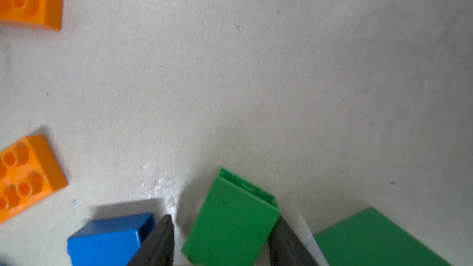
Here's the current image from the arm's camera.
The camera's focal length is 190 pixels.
**Question:** Looking at the image, is the blue brick at pixel column 106, row 246 situated on the gripper's left or right?
**Answer:** Left, as far as I can tell.

**Question:** How far must I translate sideways so my jaws align with the green brick at pixel column 232, row 239? Measure in m.
**Answer:** I'd say 0.004 meters right.

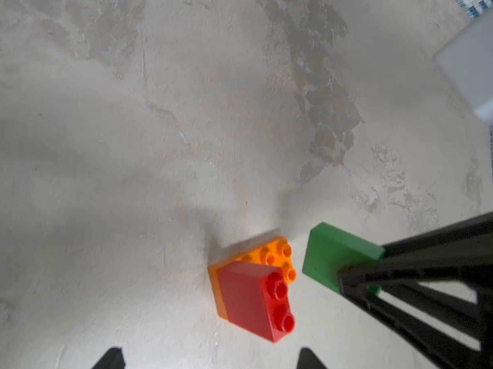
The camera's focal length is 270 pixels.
**Question:** Looking at the image, is the red brick at pixel column 250, row 299 situated on the gripper's left or right?
**Answer:** Right, as far as I can tell.

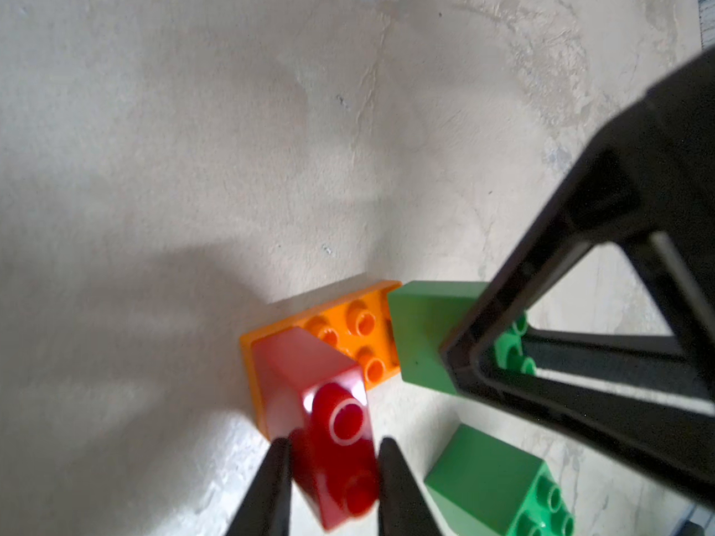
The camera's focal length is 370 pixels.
**Question:** Looking at the image, is the spare green brick at pixel column 491, row 489 situated on the gripper's left or right?
**Answer:** Right, as far as I can tell.

